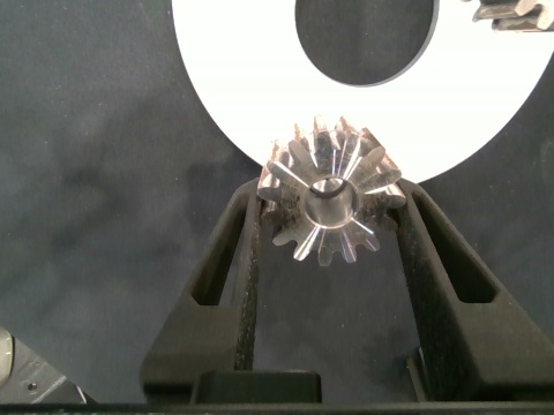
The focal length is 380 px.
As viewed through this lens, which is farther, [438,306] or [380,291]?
[380,291]

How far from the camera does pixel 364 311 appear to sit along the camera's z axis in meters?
0.19

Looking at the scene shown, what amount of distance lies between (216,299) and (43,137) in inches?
5.12

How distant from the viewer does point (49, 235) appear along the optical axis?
0.19 meters

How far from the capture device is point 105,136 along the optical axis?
0.540ft

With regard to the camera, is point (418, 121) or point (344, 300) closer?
point (418, 121)

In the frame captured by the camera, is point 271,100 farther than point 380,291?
No

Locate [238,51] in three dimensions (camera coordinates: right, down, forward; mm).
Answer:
(-15, -59, 142)

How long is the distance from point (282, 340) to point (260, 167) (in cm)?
9.9

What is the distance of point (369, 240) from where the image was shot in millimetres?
107

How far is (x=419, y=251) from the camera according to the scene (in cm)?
9.2

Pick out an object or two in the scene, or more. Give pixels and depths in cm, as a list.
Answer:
- white disc [229,69]: 14.5 cm
- silver gear [328,197]: 10.3 cm

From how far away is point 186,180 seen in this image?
170 mm

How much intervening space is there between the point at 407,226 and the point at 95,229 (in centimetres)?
14.9

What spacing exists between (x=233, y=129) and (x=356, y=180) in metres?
0.07

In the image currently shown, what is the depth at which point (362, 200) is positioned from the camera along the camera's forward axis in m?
0.10

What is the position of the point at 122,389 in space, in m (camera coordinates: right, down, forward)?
(-0.093, 0.110, 0.228)

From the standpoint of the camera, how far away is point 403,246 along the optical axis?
0.10 metres
